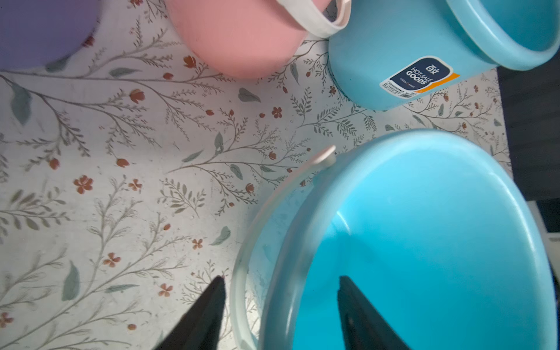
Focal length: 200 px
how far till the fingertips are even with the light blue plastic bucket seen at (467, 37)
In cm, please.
~14.1 centimetres
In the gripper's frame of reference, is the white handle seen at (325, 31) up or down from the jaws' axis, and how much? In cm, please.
11.3 centimetres up
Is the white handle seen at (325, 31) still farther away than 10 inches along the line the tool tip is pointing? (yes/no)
no
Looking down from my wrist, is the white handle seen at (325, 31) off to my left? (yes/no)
no
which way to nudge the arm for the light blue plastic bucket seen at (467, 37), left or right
right
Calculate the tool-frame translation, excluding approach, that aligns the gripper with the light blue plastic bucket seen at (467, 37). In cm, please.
16.4 centimetres right, 11.1 centimetres up
